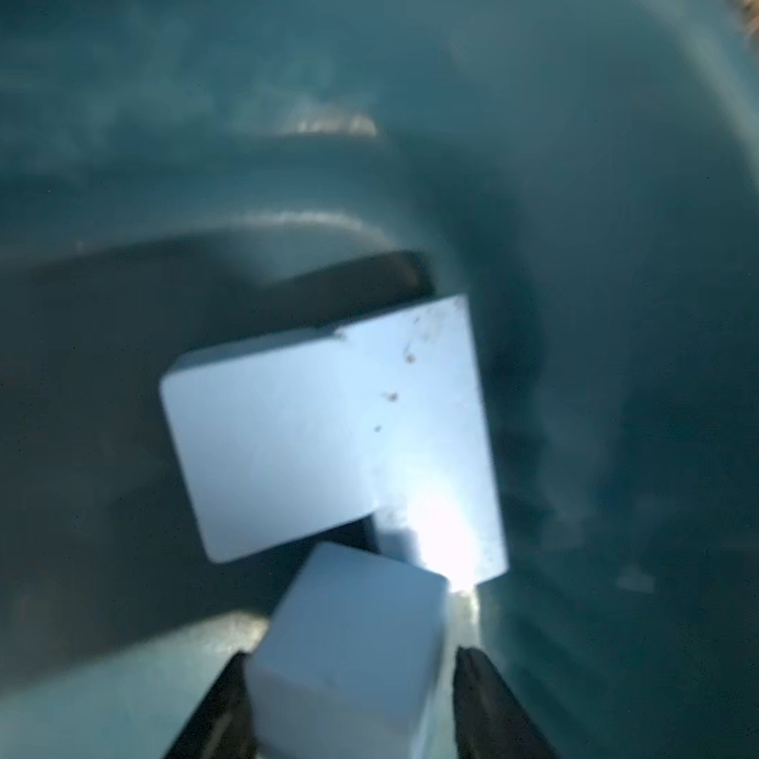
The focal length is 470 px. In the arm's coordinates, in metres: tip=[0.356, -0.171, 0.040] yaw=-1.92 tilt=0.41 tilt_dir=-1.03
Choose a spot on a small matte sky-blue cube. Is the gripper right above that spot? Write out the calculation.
Small matte sky-blue cube: pixel (344, 671)
Spot straight below the gripper: (350, 669)
Gap right in the picture ~ -0.006 m
Gap up in the picture ~ 0.013 m
Picture right, in the arm's axes = (cos(yaw), sin(yaw)) = (cos(-1.92), sin(-1.92)) = (-0.342, -0.940)
Picture up, in the arm's axes = (-sin(yaw), cos(yaw)) = (0.940, -0.342)
Move = gap right * picture right + gap up * picture up = -0.006 * (-0.342, -0.940) + 0.013 * (0.940, -0.342) = (0.014, 0.001) m
New position = tip + move = (0.356, -0.171) + (0.014, 0.001) = (0.370, -0.170) m
Distance to move = sqrt(0.014**2 + 0.001**2) = 0.014 m
Lined up (within 0.02 m)? 0.014 < 0.02, so yes
